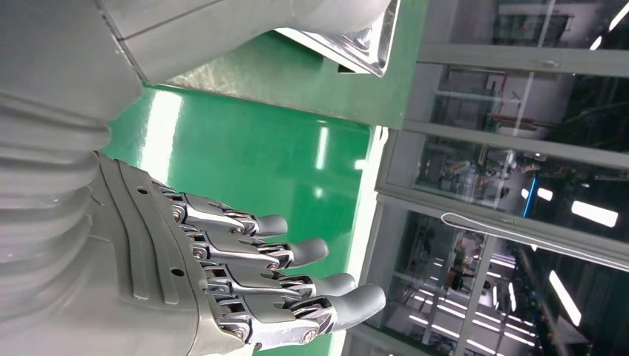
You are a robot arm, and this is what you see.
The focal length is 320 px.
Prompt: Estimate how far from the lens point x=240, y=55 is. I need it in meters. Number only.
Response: 0.31

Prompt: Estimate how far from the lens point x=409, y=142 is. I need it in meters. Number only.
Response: 2.77

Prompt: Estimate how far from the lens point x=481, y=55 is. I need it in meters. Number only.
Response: 2.56

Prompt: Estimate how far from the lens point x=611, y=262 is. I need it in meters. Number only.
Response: 2.03

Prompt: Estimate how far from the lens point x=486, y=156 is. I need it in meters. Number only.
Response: 2.56

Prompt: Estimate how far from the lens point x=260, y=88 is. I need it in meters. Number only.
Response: 0.34

